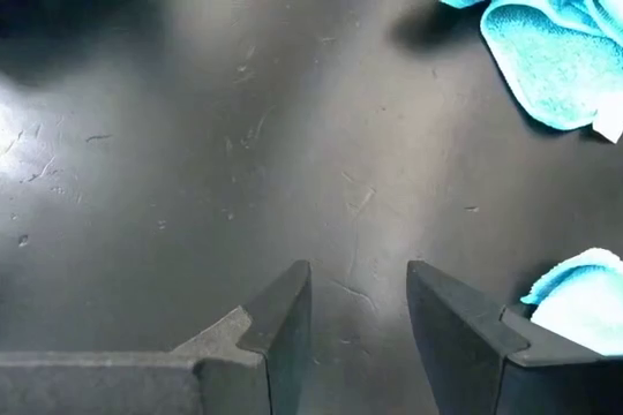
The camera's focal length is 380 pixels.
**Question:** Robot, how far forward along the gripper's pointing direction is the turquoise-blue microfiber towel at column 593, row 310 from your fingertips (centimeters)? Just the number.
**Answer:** 5.6

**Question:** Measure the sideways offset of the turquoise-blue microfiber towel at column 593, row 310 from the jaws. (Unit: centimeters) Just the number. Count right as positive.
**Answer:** +11.9

